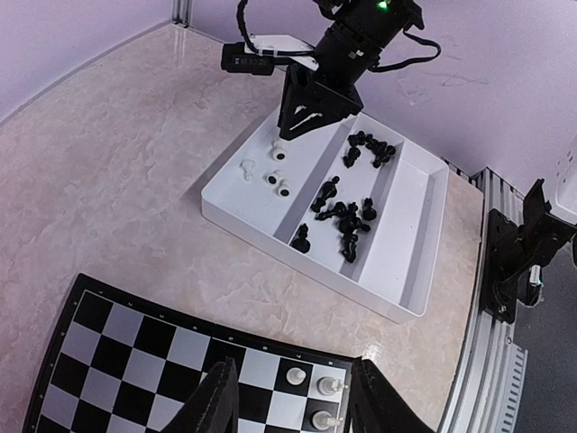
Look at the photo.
### Quick one: the spot at (x=58, y=244) nearer the lens than the spot at (x=165, y=138)?
Options: Yes | No
Yes

### Quick one: the spot at (x=98, y=134) nearer the lens than the spot at (x=99, y=308)?
Options: No | Yes
No

### Quick one: the spot at (x=237, y=181) nearer the lens than the spot at (x=51, y=336)?
Options: Yes | No
No

### For this image, determine the depth of the spot at (x=402, y=298).
Options: 0.215 m | 0.347 m | 0.133 m
0.347 m

